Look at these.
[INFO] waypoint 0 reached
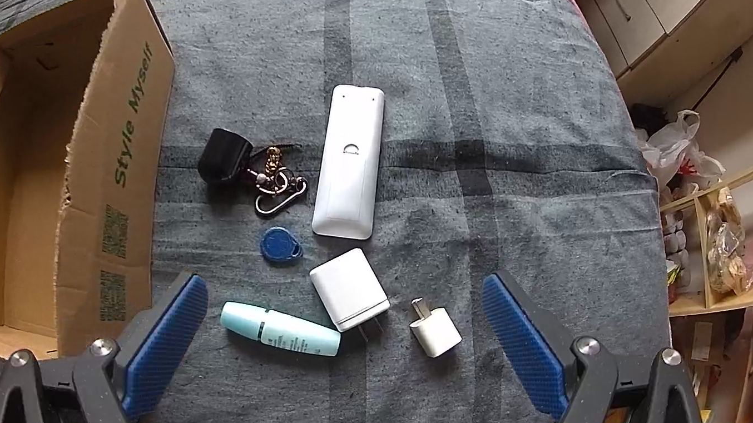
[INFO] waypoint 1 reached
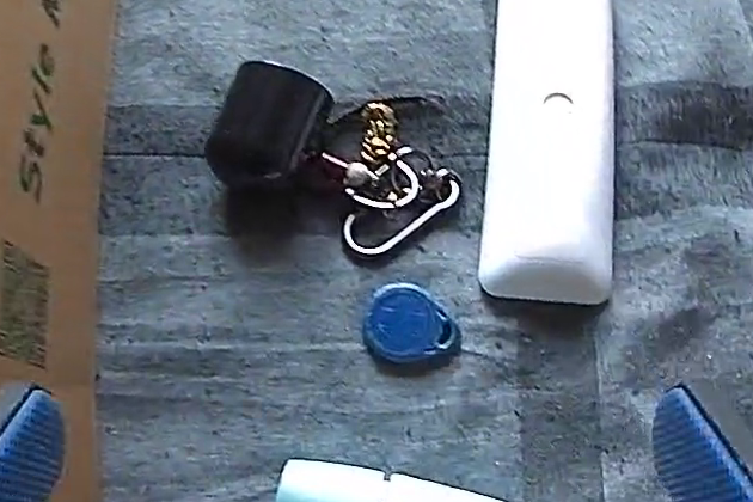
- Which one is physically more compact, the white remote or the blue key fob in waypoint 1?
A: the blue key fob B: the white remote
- A
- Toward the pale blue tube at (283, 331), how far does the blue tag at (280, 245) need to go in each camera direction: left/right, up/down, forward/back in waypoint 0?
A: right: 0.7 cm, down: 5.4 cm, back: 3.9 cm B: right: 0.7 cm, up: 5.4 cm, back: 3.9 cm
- A
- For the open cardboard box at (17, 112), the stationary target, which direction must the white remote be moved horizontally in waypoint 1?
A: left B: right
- A
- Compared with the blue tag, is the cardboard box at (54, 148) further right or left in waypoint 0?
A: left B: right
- A
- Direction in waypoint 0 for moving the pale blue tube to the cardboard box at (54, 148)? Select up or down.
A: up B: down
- A
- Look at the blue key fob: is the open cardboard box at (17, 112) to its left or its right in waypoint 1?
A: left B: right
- A
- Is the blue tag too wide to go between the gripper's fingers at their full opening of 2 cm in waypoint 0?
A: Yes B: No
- A
